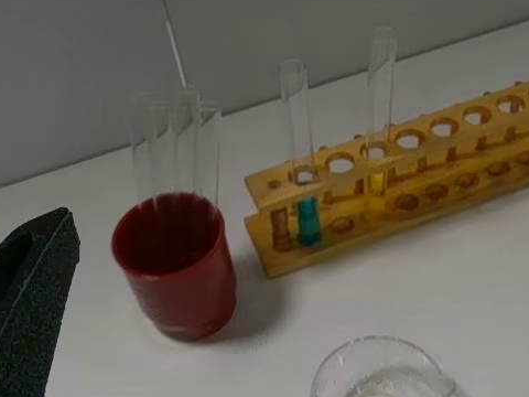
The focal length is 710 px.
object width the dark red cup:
7 cm
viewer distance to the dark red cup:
55 cm
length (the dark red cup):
11 cm
